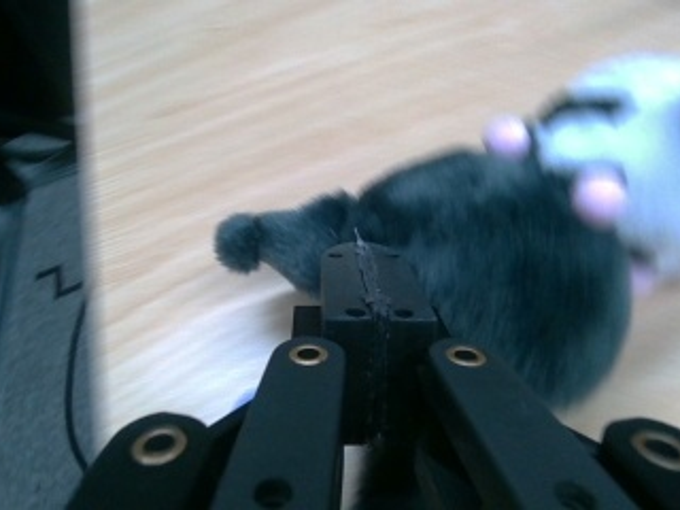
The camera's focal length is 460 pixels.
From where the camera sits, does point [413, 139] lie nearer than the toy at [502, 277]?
No

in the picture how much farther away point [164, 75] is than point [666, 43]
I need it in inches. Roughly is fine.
2 inches

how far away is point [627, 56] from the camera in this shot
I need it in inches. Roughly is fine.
7 inches

